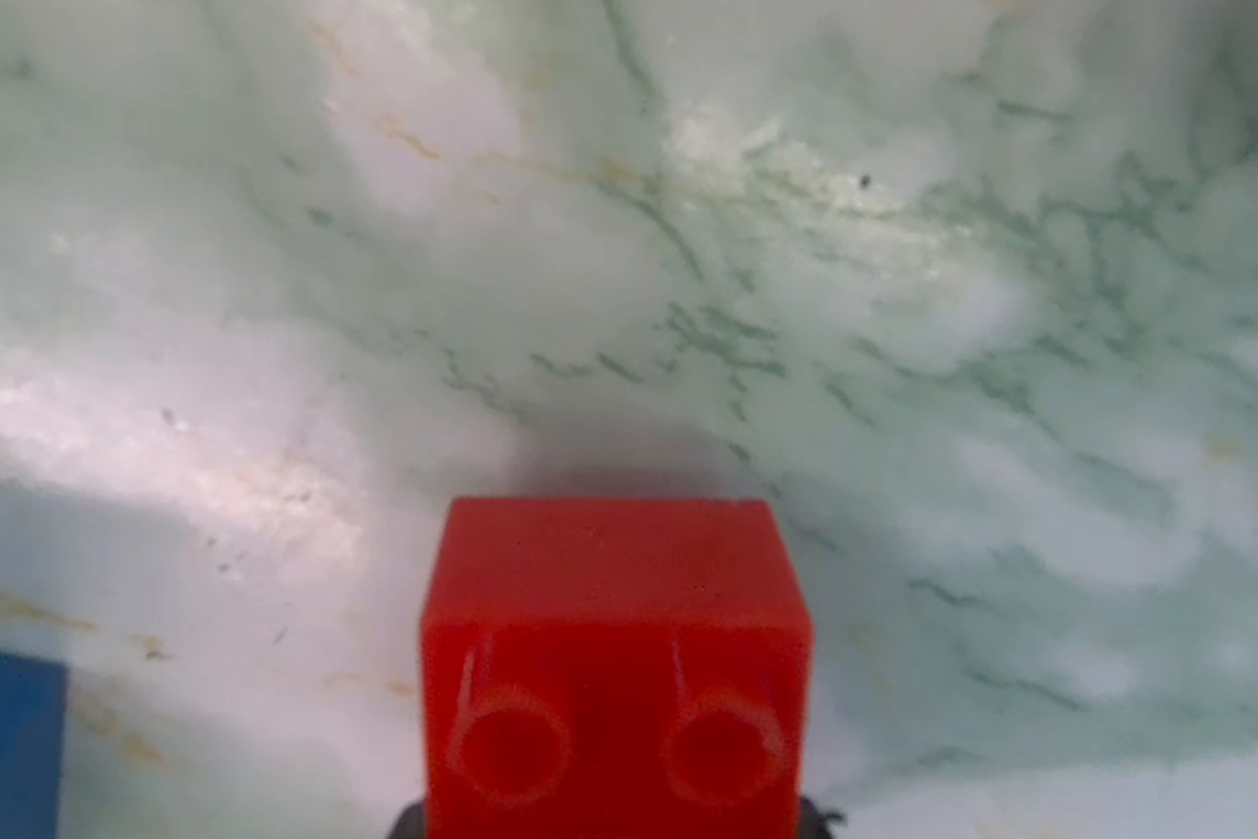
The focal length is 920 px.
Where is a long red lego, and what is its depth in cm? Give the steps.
Position in the image: (614, 620)
Edges: (428, 836), (793, 836)
Span in pixels = 793 - 428 = 365 px
Physical span ≈ 3.0 cm
Depth = focal length * physical span / span in pixels = 920 * 3.0 / 365 = 7.6 cm
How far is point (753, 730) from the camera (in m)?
0.07
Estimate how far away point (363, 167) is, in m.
0.09
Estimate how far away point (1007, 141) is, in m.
0.09
